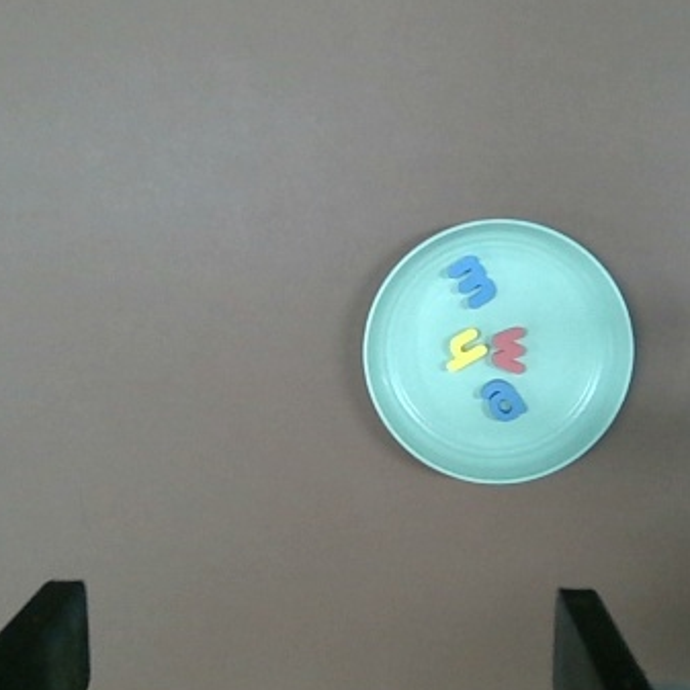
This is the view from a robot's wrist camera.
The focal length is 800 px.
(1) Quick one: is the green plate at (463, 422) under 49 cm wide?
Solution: yes
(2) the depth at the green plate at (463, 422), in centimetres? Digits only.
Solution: 62.1
